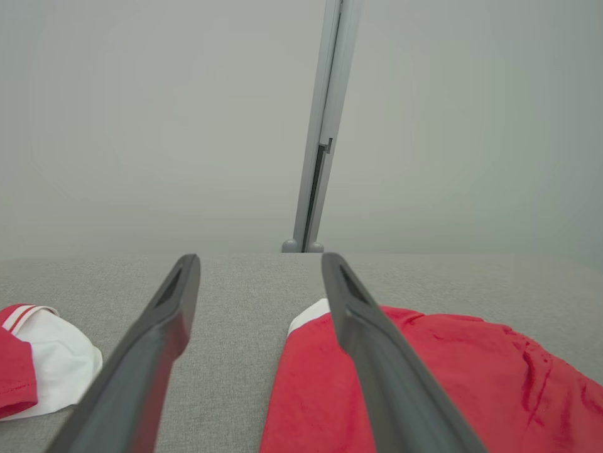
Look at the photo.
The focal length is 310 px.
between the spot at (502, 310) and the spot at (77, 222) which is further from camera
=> the spot at (77, 222)
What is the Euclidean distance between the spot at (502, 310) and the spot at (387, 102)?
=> 48.9 cm
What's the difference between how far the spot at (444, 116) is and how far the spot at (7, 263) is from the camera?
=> 36.8 cm
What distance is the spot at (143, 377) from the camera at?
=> 6.0 cm
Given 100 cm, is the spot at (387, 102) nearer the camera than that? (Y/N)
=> Y
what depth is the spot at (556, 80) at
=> 75.7 cm
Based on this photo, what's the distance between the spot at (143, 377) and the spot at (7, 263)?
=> 49.2 cm
